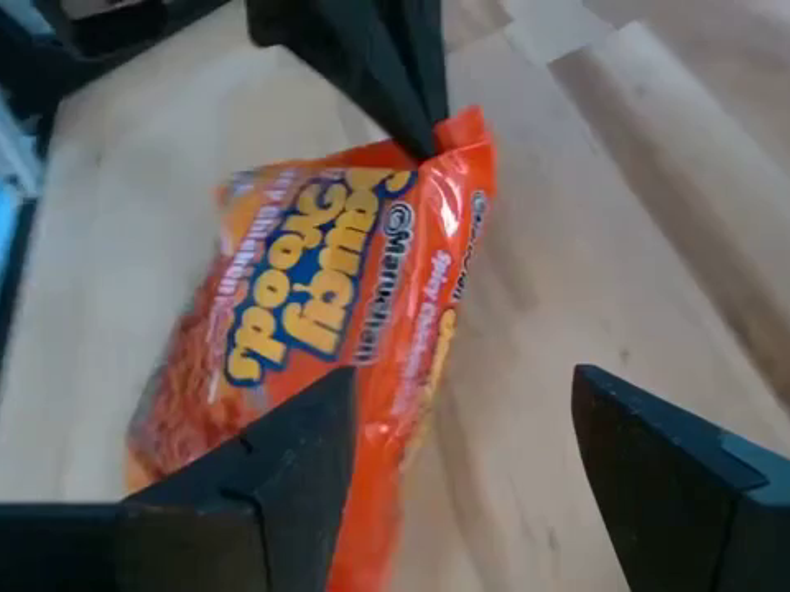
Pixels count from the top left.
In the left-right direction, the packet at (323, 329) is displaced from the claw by 3.8 cm to the left.
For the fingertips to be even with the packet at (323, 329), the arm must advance 4.9 cm.
